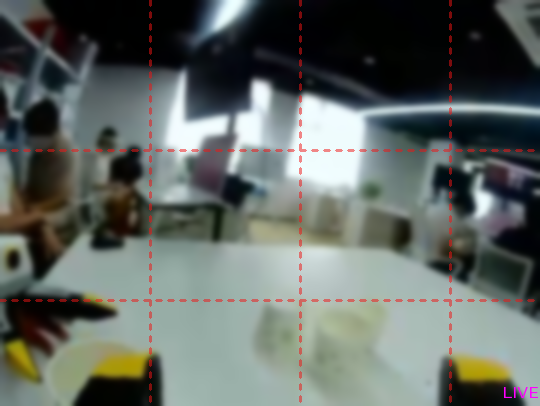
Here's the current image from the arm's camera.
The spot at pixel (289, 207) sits 543 cm from the camera.
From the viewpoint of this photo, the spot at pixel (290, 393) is 27 cm away.
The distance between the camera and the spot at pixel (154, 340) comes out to 33 cm.
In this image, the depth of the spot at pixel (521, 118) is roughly 279 cm.
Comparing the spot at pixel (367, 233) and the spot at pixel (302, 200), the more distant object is the spot at pixel (302, 200).
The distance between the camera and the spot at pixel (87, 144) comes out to 393 cm.
